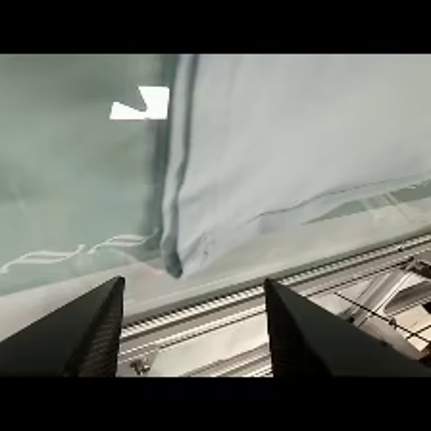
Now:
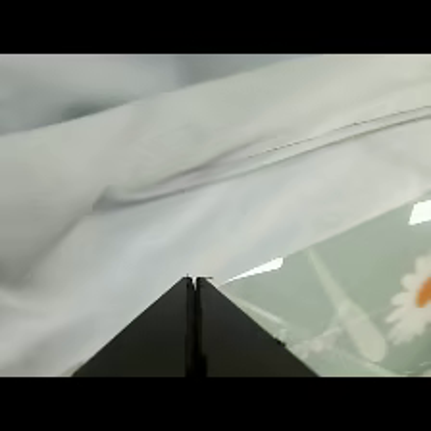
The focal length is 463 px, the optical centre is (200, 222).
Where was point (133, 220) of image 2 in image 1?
out of view
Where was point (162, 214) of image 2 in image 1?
out of view
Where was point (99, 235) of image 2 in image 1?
out of view
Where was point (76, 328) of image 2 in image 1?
out of view
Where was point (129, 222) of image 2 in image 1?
out of view
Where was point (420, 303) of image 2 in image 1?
out of view
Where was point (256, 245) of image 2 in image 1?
out of view
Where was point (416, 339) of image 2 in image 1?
out of view
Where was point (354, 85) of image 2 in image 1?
out of view
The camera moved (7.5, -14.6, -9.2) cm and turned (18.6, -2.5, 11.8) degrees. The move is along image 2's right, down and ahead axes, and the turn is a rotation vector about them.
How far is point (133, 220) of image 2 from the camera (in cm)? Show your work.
Match in image 1: out of view, so can't triangulate
Depth ≈ 21.7 cm
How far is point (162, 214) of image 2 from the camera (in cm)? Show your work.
Match in image 1: out of view, so can't triangulate
Depth ≈ 22.5 cm
